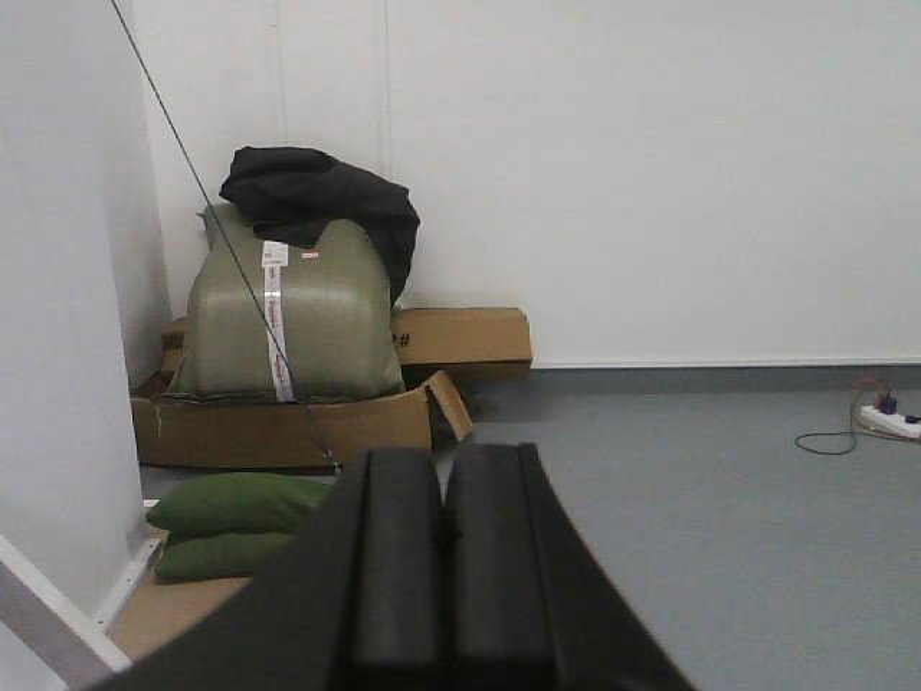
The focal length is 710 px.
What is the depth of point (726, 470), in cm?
208.0
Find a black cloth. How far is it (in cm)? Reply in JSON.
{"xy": [325, 195], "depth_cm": 214.8}
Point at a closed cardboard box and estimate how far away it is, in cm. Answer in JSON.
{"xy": [461, 337], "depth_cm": 228.5}
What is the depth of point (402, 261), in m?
2.305
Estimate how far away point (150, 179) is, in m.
2.386
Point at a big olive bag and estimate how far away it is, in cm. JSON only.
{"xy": [297, 308], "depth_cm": 198.0}
